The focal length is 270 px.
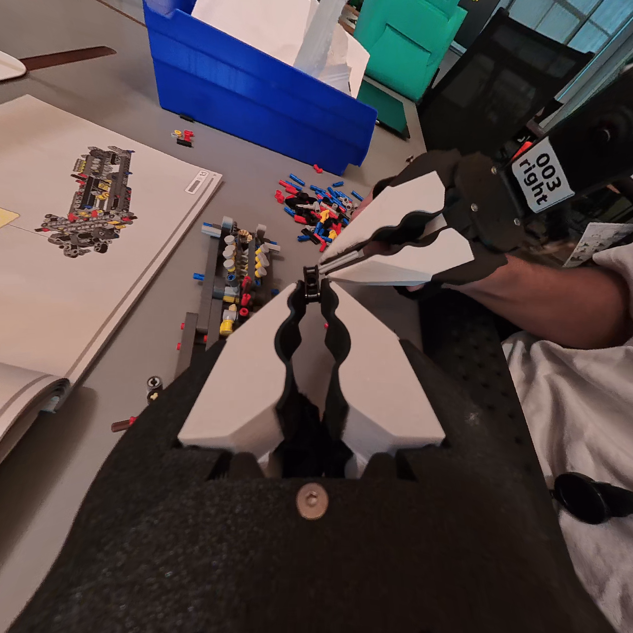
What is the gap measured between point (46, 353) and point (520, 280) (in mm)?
394

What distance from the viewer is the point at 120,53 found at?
0.39m

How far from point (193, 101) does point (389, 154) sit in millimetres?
415

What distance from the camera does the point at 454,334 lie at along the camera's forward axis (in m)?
0.28

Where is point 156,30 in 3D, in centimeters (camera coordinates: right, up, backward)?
(-17.2, 30.7, -28.5)

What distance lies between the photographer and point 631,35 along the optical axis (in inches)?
161.51

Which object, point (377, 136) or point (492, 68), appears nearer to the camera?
point (377, 136)

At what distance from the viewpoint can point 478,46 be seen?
1.02 meters

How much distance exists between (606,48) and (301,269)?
7635mm

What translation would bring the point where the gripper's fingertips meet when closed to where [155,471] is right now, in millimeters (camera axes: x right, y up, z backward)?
(-35, -48, 95)

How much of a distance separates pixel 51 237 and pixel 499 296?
408mm

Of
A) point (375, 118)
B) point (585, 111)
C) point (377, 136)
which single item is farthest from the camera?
point (377, 136)

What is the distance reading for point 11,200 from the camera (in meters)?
0.20

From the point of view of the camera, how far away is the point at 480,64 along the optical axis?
100.6 centimetres

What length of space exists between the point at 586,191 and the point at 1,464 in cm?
33.9

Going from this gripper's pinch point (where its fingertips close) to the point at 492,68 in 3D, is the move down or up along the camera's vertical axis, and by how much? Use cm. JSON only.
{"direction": "up", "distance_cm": 89.8}

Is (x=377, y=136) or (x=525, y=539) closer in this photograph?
(x=525, y=539)

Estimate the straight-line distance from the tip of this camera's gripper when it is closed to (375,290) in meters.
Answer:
0.17

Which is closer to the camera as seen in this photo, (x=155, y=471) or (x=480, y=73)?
(x=155, y=471)

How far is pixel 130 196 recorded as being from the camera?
0.800 feet

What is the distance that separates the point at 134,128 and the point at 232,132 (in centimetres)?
12.2

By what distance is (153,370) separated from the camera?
0.17 m

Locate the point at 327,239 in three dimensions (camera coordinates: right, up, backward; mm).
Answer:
(13, 90, -313)

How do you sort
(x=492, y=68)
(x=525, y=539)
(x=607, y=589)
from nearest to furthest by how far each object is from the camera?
(x=525, y=539)
(x=607, y=589)
(x=492, y=68)

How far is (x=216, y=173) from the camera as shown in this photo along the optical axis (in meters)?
0.30

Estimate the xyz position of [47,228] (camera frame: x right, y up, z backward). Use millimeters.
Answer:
(-199, 65, -196)

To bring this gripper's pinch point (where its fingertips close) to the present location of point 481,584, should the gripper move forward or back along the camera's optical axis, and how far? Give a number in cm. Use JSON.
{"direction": "back", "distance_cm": 11.2}
